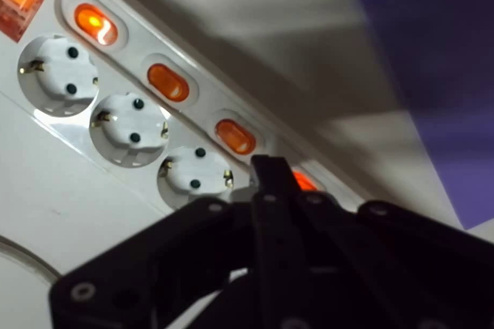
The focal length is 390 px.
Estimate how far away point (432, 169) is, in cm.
22.8
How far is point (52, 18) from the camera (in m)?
0.18
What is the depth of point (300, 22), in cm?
20.6
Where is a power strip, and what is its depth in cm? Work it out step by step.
Location: (70, 76)
Endpoints: (80, 154), (178, 36)
Size in the image = √((178 - 80)² + (154 - 36)²) = 153 px
Real size ≈ 7.7 cm
Distance from the camera = focal length · real size / size in the image = 390 · 7.7 / 153 = 19.6 cm
